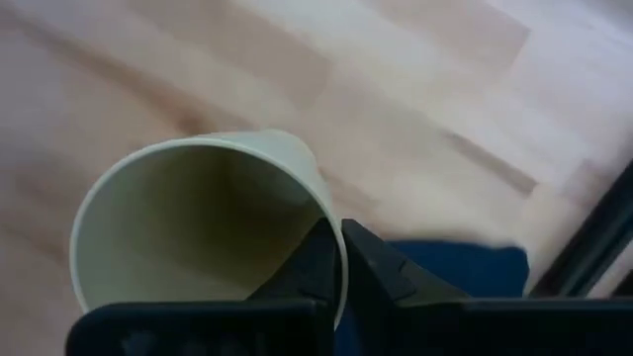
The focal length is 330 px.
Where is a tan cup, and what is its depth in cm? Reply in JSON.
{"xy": [201, 211], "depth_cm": 16.9}
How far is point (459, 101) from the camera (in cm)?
24.0
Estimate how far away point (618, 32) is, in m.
0.227
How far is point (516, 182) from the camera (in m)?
0.247
